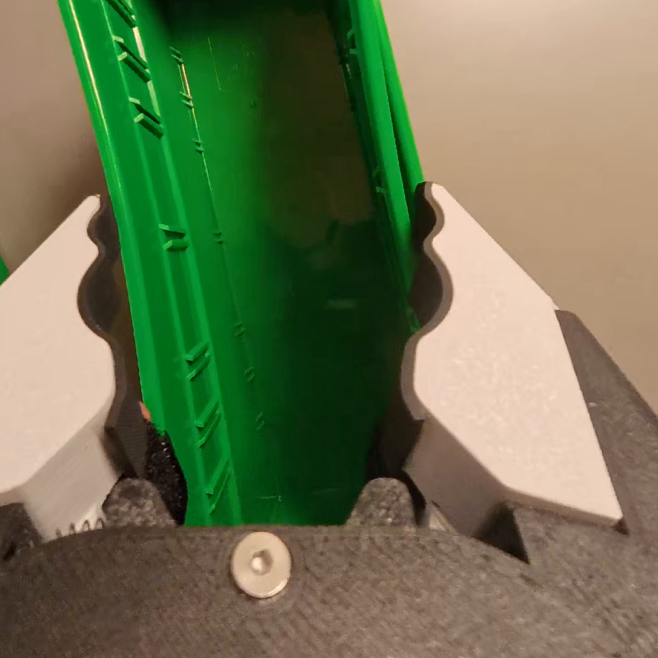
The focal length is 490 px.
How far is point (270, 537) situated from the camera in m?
0.059

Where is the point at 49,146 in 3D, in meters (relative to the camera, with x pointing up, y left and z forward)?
(0.126, 0.193, 0.292)

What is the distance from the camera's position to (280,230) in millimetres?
226

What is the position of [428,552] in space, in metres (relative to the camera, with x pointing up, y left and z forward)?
(-0.022, -0.009, 0.059)

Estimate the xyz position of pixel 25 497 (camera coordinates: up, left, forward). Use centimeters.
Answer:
(-2.0, 3.9, 6.1)

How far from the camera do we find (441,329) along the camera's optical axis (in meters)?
0.088

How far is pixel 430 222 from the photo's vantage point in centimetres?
11.7

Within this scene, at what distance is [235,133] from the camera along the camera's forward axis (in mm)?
214

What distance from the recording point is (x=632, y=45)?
10.40 inches

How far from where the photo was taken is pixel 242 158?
8.52 inches

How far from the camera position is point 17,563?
2.04 inches

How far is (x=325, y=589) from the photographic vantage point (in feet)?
0.181
